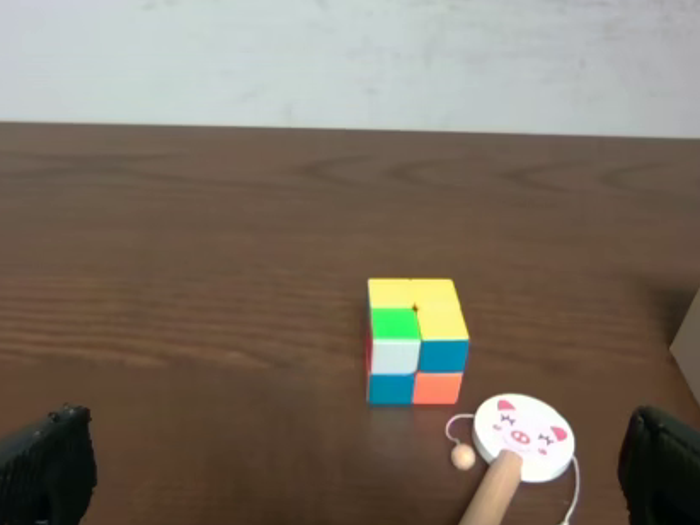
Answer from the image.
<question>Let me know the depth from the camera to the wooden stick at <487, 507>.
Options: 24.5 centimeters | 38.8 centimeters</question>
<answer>24.5 centimeters</answer>
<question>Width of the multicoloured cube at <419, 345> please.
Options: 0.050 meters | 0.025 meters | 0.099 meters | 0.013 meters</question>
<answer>0.050 meters</answer>
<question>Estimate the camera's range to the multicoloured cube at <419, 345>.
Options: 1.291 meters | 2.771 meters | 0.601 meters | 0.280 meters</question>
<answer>0.280 meters</answer>
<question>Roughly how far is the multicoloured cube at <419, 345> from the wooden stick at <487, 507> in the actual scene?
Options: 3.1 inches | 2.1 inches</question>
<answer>3.1 inches</answer>
